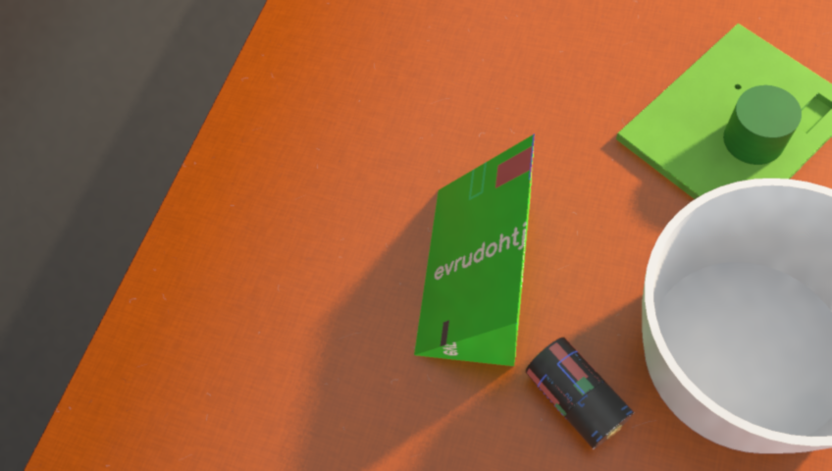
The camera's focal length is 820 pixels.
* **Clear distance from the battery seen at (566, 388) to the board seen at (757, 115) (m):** 0.142 metres
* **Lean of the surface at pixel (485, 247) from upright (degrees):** 38 degrees
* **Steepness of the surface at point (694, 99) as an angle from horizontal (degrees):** 0 degrees
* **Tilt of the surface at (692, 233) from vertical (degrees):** 8 degrees
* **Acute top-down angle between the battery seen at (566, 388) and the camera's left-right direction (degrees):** 52 degrees
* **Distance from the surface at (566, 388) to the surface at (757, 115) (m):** 0.224 metres
